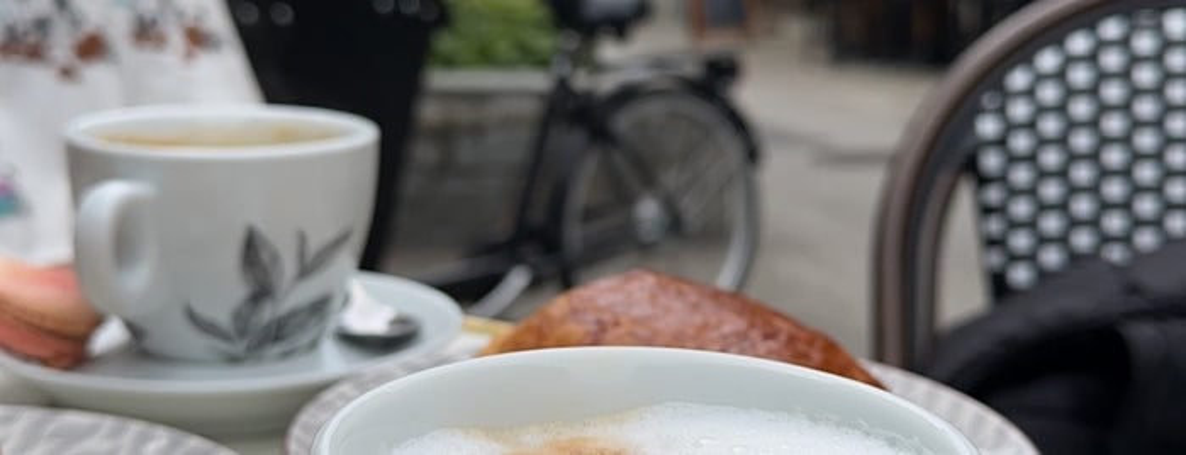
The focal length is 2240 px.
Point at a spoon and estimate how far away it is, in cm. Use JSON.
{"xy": [374, 323], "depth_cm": 70.5}
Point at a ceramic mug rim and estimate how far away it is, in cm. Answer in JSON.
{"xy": [182, 114], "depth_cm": 72.1}
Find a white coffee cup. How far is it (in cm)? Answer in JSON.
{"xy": [221, 221], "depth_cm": 65.3}
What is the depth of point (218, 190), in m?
0.649
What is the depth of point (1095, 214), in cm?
94.2
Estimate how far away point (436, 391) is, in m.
0.469
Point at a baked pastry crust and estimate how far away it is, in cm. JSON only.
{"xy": [676, 325], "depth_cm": 61.2}
